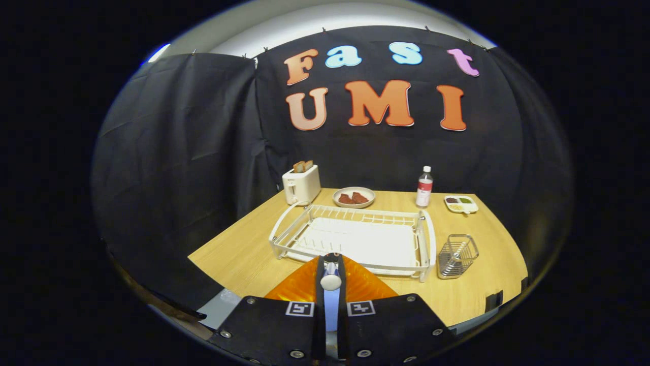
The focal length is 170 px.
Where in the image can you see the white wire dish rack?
(356,239)

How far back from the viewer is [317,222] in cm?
58.6

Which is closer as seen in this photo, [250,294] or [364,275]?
[364,275]

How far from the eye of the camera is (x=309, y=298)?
7.7cm

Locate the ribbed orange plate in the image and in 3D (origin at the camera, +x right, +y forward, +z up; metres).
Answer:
(365, 284), at (0.024, 0.090, -0.071)

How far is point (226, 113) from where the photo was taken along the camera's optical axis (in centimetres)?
74.7

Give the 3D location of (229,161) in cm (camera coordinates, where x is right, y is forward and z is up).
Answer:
(-59.2, 84.9, 19.3)

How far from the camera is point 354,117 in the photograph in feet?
2.63

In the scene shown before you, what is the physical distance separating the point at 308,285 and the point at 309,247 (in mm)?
393

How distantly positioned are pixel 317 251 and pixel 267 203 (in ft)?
1.61

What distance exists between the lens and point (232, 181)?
34.73 inches

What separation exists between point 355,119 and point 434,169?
521 mm

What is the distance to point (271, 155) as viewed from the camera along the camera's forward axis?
3.397ft

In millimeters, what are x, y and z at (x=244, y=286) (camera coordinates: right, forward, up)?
(-216, 309, -279)

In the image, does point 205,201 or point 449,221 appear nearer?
point 449,221

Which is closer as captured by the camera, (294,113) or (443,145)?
(443,145)

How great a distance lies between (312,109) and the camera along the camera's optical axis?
862 mm

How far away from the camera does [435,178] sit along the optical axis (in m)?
0.77

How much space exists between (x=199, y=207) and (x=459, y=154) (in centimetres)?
143.3
